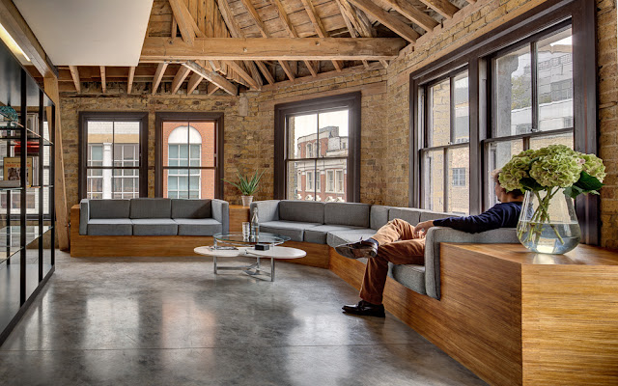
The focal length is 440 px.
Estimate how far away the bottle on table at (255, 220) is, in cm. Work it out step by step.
Opposite edges: (254, 207), (255, 238)
Real size ≈ 36.1 cm
Size in pixels = √((255 − 254)² + (238 − 207)²) = 31 px
Distance = focal length × real size / size in pixels = 440 × 36.1 / 31 = 512.4 cm
